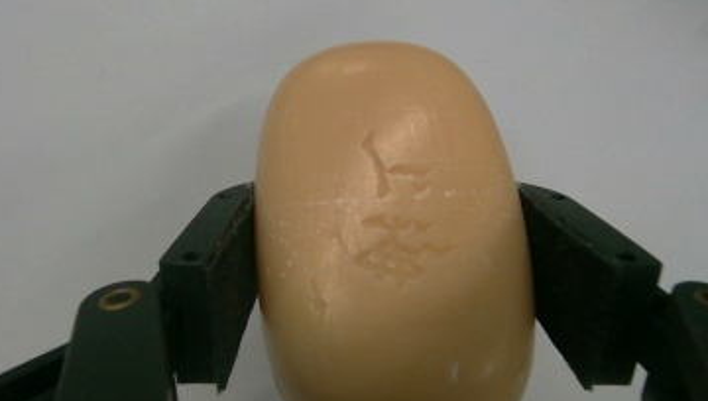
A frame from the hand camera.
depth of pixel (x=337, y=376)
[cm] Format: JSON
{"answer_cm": 7.4}
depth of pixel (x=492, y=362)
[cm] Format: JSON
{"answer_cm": 7.8}
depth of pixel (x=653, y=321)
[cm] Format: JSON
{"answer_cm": 6.8}
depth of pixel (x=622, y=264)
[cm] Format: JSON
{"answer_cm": 6.8}
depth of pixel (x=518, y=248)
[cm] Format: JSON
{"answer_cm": 8.6}
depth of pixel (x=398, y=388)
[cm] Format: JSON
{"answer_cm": 7.4}
